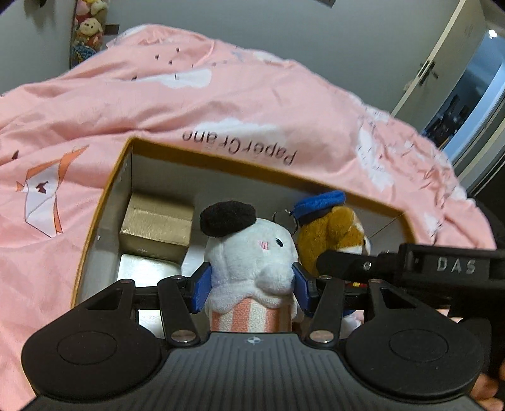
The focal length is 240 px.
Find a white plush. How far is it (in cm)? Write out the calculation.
Position in the image: (249, 264)
Opposite edges: (211, 265), (291, 268)
Size in the image = sqrt((291 - 211)**2 + (268 - 265)**2) = 80 px
True size ~ 4.7 cm
Distance = focal length * true size / size in the image = 240 * 4.7 / 80 = 14.1 cm
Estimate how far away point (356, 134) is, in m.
0.42
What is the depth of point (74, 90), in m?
0.25
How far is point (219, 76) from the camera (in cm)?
40.1
